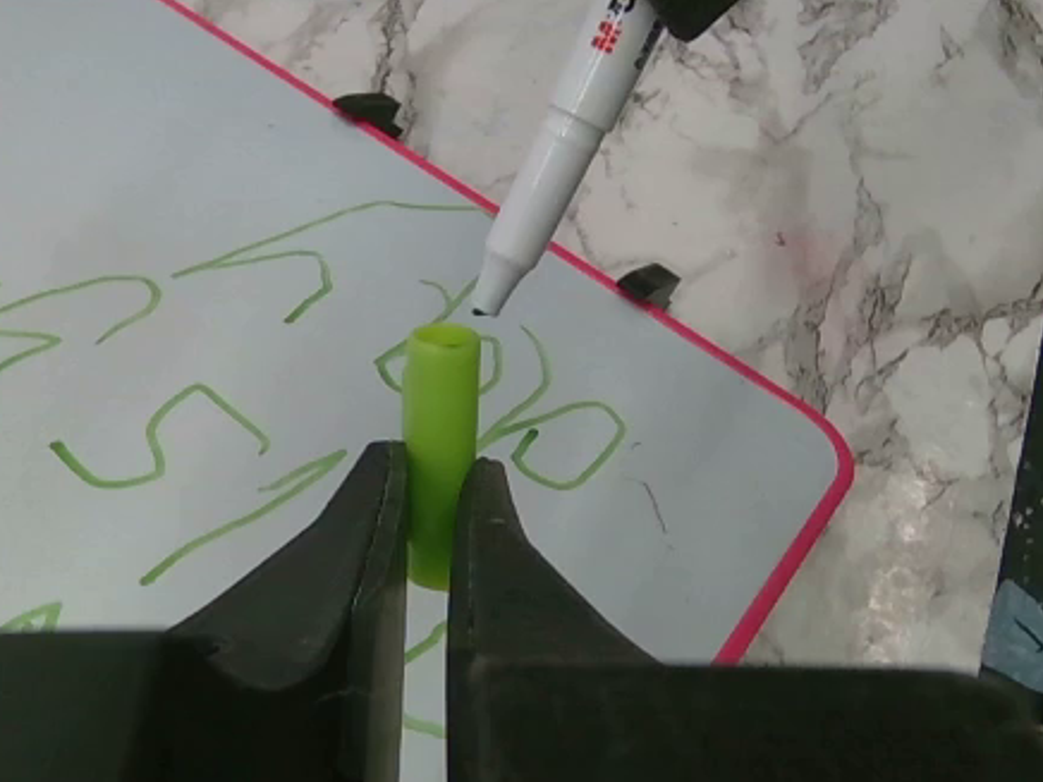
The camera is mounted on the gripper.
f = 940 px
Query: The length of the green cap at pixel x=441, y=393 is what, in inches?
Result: 1.7in.
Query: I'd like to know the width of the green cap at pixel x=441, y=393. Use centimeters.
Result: 1.0cm.
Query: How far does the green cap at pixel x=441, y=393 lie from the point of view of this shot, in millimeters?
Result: 136mm.
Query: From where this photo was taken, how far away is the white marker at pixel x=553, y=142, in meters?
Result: 0.122m.
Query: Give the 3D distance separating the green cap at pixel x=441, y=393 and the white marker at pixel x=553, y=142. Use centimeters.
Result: 3.9cm.
